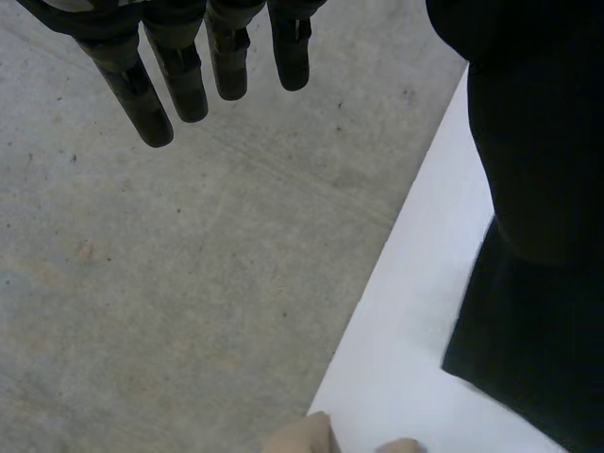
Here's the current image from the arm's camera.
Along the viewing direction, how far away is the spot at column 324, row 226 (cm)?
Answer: 59.9 cm
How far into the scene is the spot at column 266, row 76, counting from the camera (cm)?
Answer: 59.6 cm
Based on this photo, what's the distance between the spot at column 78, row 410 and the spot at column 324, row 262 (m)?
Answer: 0.423 m
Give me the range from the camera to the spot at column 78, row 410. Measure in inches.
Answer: 21.1 in
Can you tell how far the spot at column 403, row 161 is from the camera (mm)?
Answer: 623 mm
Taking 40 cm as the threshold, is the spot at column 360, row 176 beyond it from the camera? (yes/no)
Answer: yes
